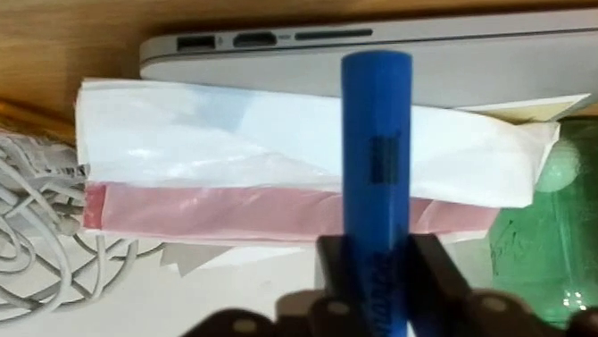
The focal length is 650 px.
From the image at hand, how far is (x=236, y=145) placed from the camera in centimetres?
28.5

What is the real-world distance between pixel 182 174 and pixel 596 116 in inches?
12.07

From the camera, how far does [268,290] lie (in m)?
0.54

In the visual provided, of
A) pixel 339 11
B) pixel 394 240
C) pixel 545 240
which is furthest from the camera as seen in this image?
pixel 545 240

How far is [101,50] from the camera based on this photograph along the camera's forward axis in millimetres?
243

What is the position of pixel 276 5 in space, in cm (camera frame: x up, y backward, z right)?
(5.2, -21.4, -0.8)

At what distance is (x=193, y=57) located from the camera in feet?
0.71

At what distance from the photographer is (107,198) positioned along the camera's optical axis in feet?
1.07

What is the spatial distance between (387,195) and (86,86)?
0.12 m

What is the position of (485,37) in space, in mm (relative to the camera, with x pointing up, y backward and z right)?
(44, -228, 63)

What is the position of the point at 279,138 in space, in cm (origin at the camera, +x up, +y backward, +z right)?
(1.2, -27.2, -0.8)

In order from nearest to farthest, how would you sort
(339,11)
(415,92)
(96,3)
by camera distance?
1. (96,3)
2. (339,11)
3. (415,92)

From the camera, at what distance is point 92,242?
42.4cm

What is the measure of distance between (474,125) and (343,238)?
0.17m

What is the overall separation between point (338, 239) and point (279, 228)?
0.564ft

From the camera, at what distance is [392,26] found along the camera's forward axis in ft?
0.74

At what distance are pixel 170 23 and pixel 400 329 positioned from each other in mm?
128

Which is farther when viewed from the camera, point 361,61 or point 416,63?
point 416,63

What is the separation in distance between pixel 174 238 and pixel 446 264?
0.20 metres

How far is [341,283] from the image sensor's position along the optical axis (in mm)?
140

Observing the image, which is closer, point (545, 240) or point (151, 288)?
point (545, 240)

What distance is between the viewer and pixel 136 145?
0.959 ft

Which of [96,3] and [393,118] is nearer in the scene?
[393,118]
